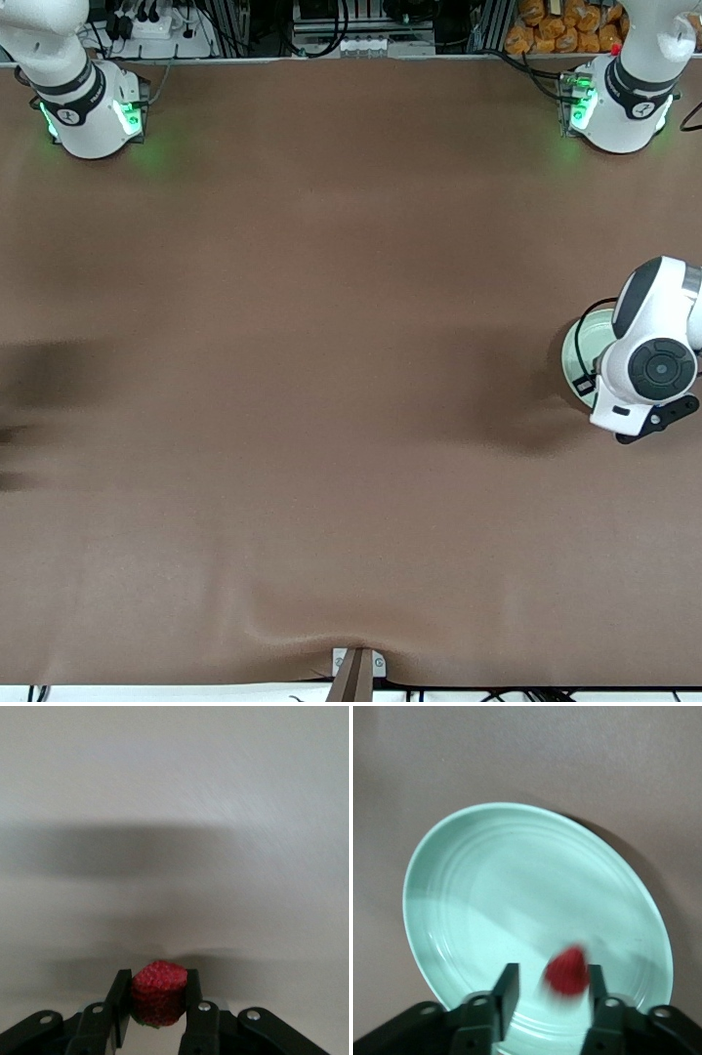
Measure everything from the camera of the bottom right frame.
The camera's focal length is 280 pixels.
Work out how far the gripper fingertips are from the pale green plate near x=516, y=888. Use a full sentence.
The pale green plate near x=516, y=888 is located 7.4 cm from the end effector's fingertips.
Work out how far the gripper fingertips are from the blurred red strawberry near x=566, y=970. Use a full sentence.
The blurred red strawberry near x=566, y=970 is located 2.0 cm from the end effector's fingertips.
